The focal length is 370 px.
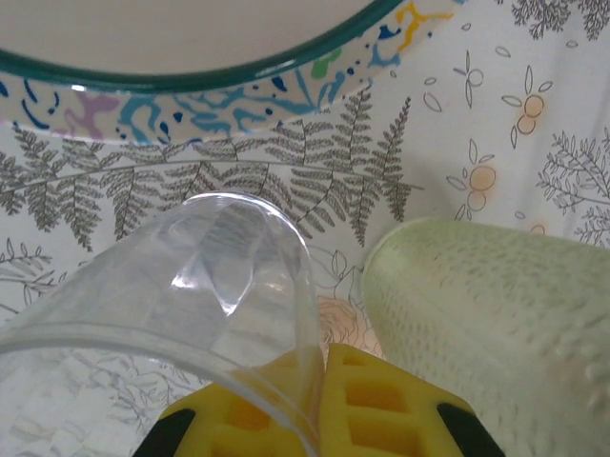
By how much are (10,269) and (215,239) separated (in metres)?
0.072

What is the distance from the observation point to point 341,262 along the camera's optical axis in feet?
0.513

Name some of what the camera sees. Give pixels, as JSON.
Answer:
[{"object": "clear glass", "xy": [190, 305]}]

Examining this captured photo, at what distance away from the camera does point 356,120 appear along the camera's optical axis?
14.3 cm

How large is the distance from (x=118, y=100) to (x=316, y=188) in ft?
0.241

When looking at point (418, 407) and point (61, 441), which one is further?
point (61, 441)

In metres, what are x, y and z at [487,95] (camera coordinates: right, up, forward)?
(0.074, 0.055, 0.152)

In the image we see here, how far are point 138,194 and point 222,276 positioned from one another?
4.2cm

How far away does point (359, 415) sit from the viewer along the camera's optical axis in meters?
0.061

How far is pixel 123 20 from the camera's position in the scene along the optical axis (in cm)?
11.8

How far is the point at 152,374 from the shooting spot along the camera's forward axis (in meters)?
0.151

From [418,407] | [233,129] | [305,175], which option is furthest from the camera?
[305,175]

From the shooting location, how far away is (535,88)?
15.6cm

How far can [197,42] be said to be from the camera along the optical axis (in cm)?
12.4

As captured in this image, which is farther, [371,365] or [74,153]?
[74,153]

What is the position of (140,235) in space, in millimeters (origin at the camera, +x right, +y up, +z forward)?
(-61, -2, 134)

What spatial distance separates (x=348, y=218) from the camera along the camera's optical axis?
0.152 meters

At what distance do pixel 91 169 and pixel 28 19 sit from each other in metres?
0.047
